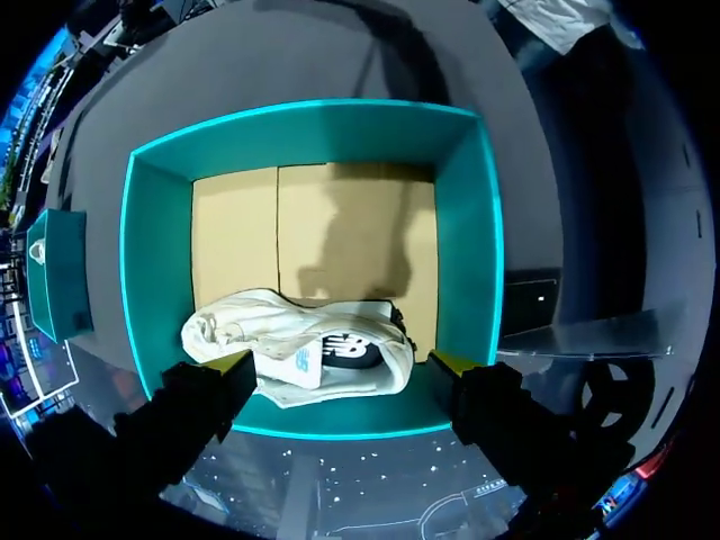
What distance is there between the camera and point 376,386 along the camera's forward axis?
21.4 centimetres

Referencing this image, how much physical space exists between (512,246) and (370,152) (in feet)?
0.85

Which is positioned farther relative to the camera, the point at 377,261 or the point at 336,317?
the point at 377,261

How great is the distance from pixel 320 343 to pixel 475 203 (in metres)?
0.20

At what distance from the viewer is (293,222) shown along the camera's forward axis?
0.30 metres

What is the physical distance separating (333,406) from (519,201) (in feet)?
1.31

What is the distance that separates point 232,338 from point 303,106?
0.768 feet

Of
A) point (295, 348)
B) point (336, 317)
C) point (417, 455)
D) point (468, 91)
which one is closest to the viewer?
point (295, 348)

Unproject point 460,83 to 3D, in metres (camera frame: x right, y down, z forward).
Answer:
(0.191, -0.329, 0.293)

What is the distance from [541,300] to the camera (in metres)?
0.32

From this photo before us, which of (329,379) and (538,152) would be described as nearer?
(329,379)

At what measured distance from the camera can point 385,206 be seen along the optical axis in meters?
0.30

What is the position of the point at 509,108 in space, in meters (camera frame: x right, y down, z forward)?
(0.294, -0.302, 0.297)

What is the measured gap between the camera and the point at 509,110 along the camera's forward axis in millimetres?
297

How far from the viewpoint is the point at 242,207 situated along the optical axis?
29.6 centimetres

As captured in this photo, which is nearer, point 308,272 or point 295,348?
point 295,348

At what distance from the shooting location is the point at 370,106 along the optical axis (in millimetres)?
163

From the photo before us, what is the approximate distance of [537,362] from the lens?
1.057 feet

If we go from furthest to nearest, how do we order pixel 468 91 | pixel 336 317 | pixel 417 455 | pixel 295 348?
pixel 417 455, pixel 468 91, pixel 336 317, pixel 295 348

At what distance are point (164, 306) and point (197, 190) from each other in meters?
0.18

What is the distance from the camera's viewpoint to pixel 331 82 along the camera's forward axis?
29.1cm

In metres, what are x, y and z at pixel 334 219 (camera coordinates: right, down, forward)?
(-0.023, -0.063, 0.300)

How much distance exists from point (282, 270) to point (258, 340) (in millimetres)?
115
